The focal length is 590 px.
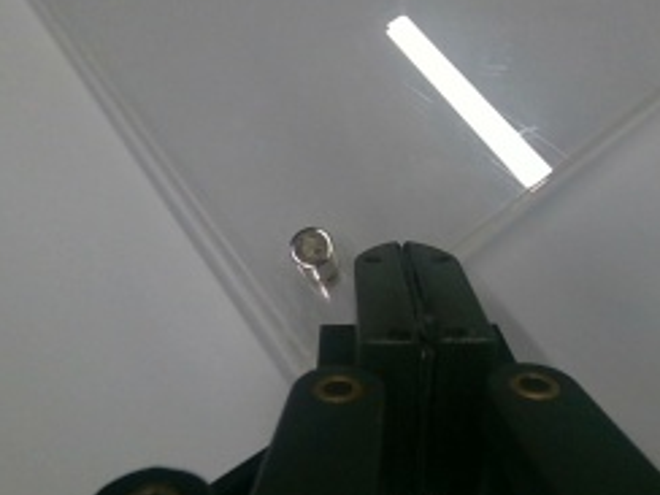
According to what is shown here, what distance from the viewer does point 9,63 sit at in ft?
0.560

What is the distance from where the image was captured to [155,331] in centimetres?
13.6

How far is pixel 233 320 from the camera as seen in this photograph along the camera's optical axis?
0.125 meters

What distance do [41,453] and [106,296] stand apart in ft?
0.120

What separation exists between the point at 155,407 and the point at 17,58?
0.365 ft

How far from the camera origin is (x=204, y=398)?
13.0 cm

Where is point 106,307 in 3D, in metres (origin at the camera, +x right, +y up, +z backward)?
(-0.052, -0.014, -0.139)

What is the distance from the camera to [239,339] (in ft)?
0.400

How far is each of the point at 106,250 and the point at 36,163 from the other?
3.4 cm

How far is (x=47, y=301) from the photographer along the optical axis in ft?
0.465

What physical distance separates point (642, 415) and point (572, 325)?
0.022 meters

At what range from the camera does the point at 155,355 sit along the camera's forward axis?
0.439ft

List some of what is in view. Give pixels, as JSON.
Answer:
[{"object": "small screw", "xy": [312, 247]}]

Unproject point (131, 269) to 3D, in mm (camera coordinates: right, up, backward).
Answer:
(-48, -5, -143)

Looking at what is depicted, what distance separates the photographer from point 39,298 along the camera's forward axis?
14.2 centimetres
